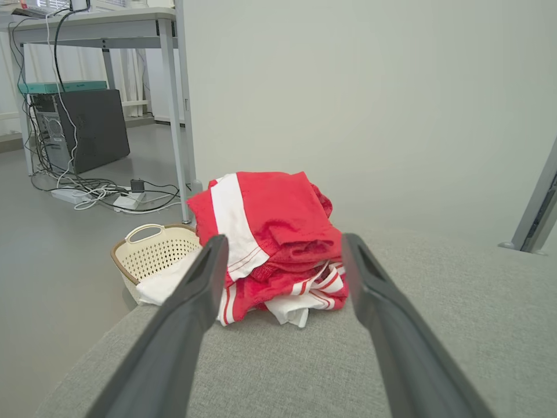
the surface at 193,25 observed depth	813 millimeters
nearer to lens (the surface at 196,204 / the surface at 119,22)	The surface at 196,204
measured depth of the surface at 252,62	792 millimeters
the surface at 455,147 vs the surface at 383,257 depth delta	301 millimeters
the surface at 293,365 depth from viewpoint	233 millimeters
